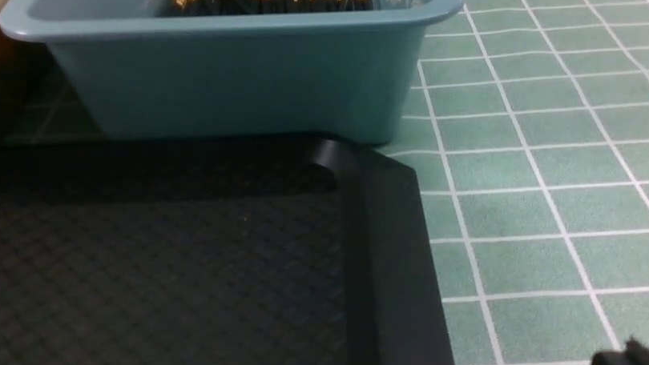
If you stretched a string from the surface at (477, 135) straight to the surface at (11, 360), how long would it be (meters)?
0.279 m
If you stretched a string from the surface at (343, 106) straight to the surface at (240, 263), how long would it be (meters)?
0.113 m
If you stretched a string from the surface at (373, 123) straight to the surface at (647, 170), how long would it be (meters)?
0.159 m
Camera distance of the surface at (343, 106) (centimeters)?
40.9 cm
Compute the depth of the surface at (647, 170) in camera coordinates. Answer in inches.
15.9 in
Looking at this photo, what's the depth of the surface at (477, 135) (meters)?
0.442 m
